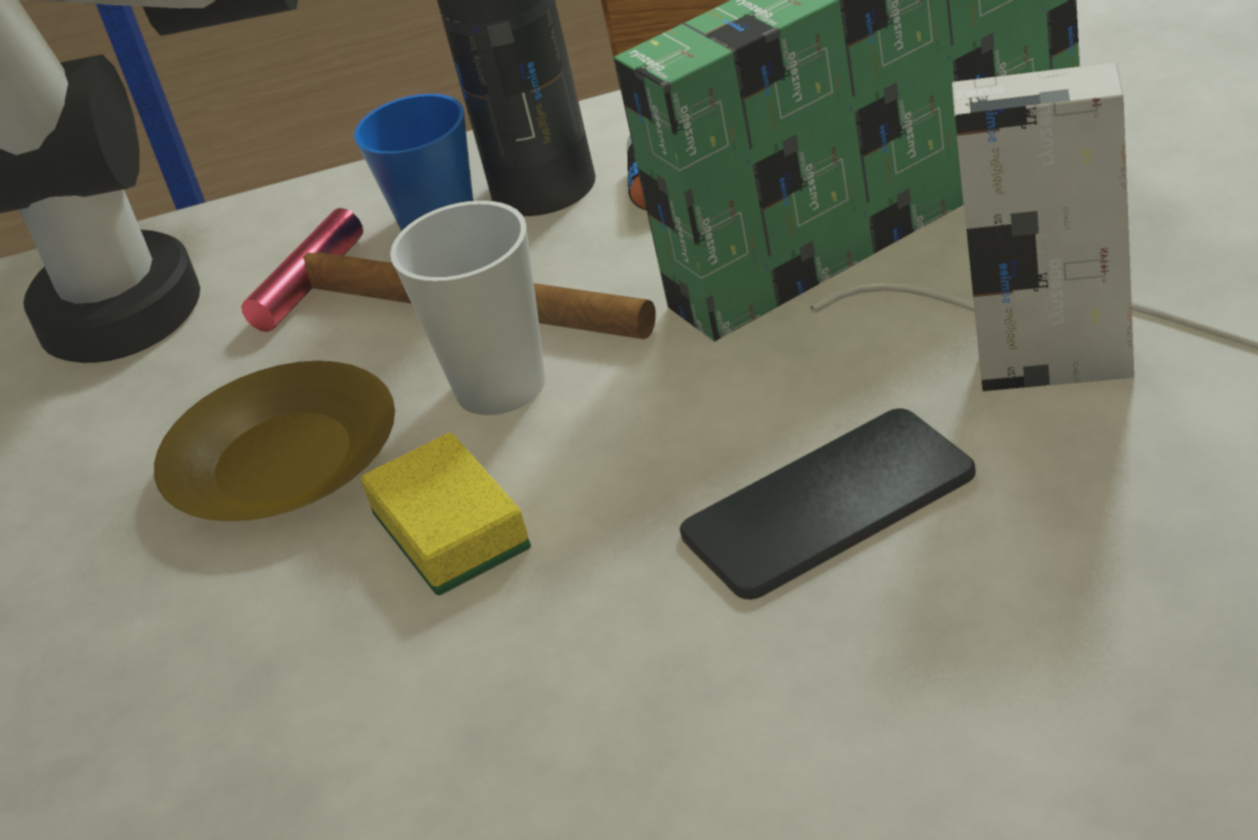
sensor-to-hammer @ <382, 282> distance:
1.3m.
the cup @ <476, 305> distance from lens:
1.1m.
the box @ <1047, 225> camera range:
1.1m.
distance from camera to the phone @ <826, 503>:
1.1m.
